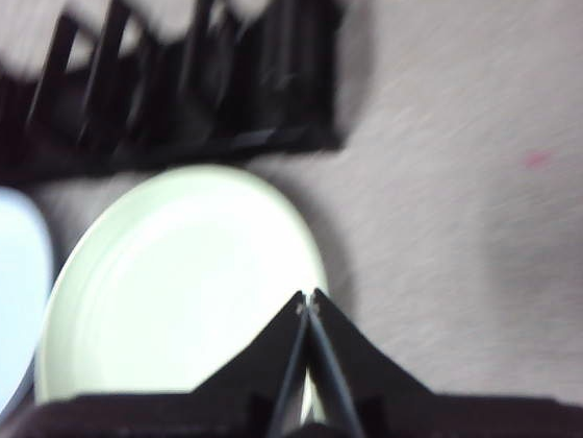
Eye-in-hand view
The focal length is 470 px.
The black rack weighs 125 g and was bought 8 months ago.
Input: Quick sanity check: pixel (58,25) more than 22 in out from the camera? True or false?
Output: false
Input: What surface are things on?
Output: A plain greyish-brown surface
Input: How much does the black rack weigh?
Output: The black rack weighs 125 g.
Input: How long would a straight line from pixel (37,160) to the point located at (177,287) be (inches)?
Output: 7.4 in
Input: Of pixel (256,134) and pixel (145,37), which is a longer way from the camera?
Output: pixel (145,37)
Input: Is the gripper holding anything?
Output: No, the gripper doesn't appear to be holding anything, though its tips are over the edge of the pale plate.
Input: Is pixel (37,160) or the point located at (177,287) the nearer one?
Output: the point located at (177,287)
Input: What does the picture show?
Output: A blurry close view of a pale round plate beside a black rack and part of a bluish-white plate, with dark gripper fingers at the bottom edge.
